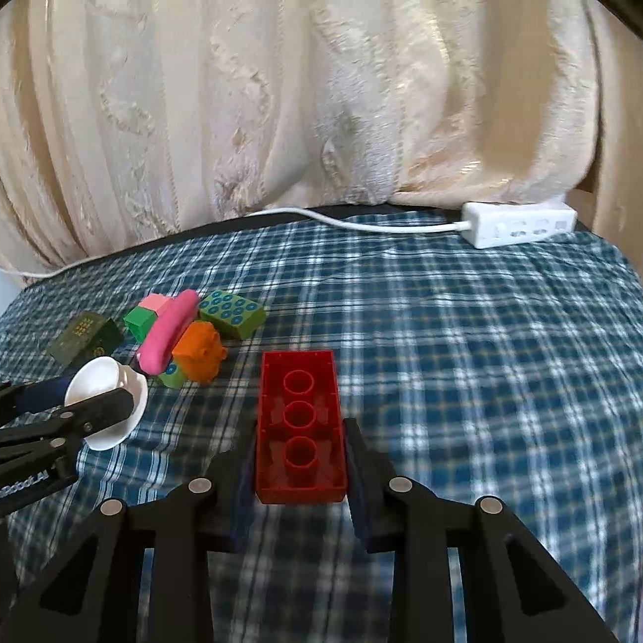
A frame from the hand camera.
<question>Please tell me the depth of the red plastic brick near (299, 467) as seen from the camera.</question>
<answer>9.5 cm, roughly.</answer>
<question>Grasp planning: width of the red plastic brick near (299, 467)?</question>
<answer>Something like 3.1 cm.</answer>
